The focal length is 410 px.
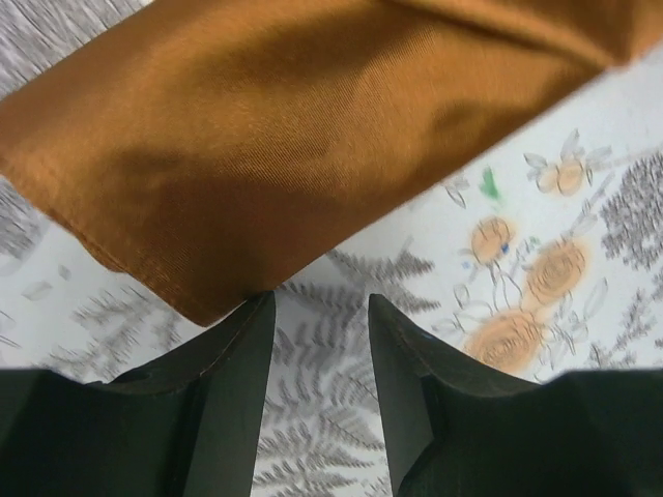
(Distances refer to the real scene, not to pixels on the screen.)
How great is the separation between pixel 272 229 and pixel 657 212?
16.5 cm

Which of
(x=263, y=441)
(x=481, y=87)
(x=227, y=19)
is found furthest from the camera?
(x=263, y=441)

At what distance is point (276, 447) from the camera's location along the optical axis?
7.19 inches

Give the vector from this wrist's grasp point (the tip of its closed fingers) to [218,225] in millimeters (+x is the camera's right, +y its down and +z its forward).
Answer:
(-33, -27, -17)

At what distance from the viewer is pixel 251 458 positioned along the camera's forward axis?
10.8 centimetres

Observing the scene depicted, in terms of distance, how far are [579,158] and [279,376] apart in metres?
0.15

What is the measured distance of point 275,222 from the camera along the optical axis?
0.14m

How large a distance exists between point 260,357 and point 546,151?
127 millimetres

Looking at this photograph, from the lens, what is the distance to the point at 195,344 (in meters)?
0.09

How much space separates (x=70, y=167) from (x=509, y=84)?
0.448 ft

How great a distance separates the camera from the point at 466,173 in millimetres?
147

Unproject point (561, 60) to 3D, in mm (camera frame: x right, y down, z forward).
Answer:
(78, -63, 131)

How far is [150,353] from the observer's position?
15.1 cm

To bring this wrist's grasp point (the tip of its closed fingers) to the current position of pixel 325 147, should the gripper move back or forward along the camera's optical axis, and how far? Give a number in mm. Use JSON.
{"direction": "back", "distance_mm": 20}

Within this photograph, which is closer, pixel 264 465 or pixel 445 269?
pixel 445 269

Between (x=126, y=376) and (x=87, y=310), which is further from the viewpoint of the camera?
(x=87, y=310)

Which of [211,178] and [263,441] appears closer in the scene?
[211,178]

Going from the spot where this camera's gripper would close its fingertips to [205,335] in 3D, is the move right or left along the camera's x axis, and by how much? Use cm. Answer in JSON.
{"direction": "left", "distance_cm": 2.7}

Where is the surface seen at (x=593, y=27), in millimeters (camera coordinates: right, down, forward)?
(85, -71, 126)

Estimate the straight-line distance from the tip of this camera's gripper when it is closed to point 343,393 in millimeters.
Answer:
53

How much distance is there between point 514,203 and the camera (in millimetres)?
157

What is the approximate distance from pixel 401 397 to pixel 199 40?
0.339 feet

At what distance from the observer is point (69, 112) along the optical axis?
0.11m

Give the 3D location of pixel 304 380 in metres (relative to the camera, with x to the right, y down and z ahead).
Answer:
(-0.008, 0.054, 0.170)

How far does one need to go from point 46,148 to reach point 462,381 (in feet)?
0.39

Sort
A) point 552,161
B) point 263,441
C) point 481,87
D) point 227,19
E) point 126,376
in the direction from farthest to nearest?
point 263,441 > point 552,161 > point 481,87 > point 227,19 > point 126,376

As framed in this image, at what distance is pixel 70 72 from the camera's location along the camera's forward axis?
0.11m
